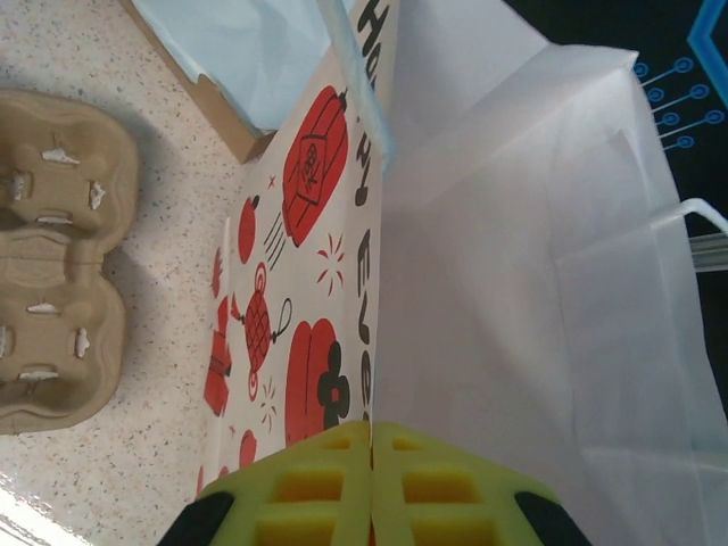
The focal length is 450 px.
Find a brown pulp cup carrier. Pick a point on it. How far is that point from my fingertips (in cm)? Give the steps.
Where the fingertips would meet: pixel (372, 442), depth ≈ 9.3 cm
Brown pulp cup carrier: pixel (69, 159), depth ≈ 32.6 cm
Ahead = object depth - fingertip depth = 32.6 - 9.3 = 23.3 cm
Right of the fingertips ≈ -22.0 cm
Down from the fingertips ≈ -12.2 cm
Distance = √(ahead² + right² + down²) = √(23.3² + (-22.0)² + (-12.2)²) = 34.3 cm
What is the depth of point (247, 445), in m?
0.20
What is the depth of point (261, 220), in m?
0.21
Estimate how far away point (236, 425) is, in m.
0.21
